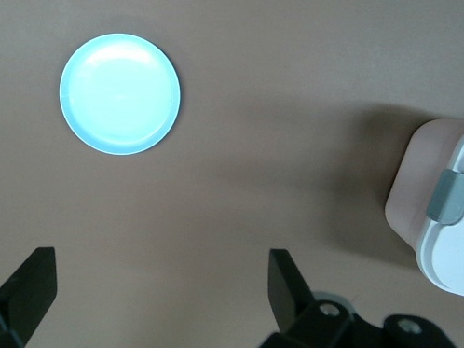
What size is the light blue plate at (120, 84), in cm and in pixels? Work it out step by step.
Actual size ≈ 18.5 cm
Opposite edges: (120, 34), (120, 154)
Size in pixels = 154 - 34 = 120 px
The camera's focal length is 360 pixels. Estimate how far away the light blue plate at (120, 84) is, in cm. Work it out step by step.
Distance from the camera = focal length · actual size / size in pixels = 360 · 18.5 / 120 = 55.5 cm
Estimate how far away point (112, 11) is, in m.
0.551
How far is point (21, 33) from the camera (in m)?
0.559
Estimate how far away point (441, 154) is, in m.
0.472
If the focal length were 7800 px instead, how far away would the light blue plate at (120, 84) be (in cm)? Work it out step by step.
Distance from the camera = focal length · actual size / size in pixels = 7800 · 18.5 / 120 = 1202.5 cm
